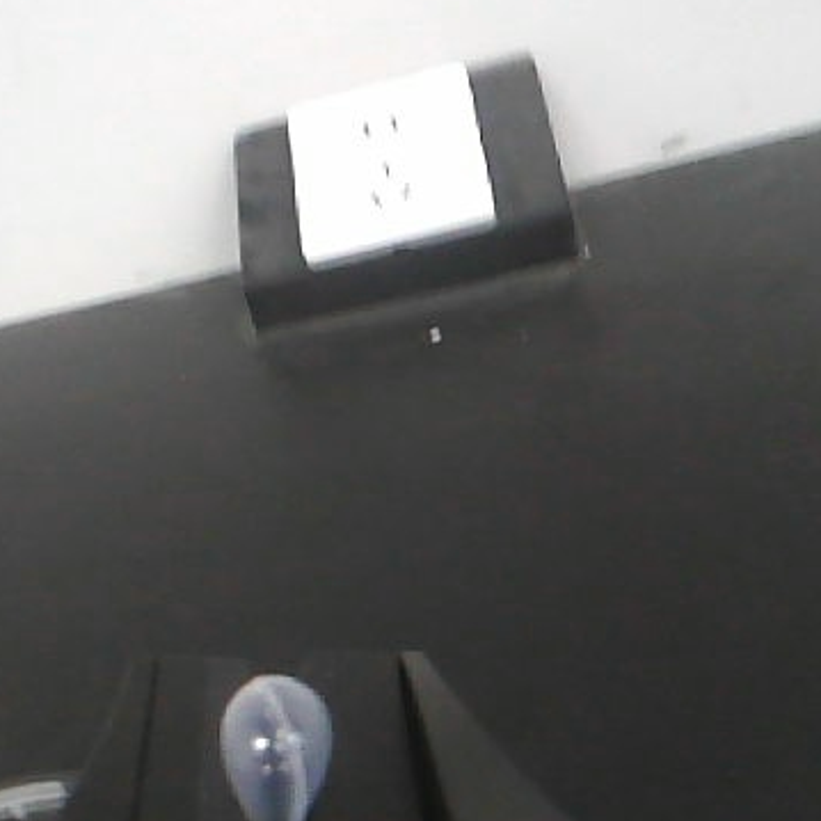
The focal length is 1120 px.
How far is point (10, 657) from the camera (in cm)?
38.0
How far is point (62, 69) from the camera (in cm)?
55.5
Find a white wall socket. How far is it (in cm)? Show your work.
Position in the image: (392, 172)
Endpoints: (296, 187), (481, 142)
Span in the image = √((481 - 296)² + (187 - 142)²) = 190 px
Physical span ≈ 8.5 cm
Distance from the camera = focal length × physical span / span in the image = 1120 × 8.5 / 190 = 50.1 cm
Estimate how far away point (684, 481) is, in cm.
34.3
